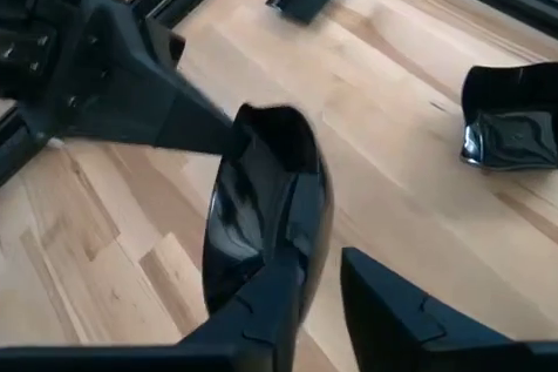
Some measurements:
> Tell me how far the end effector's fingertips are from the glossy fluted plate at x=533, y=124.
0.278 m
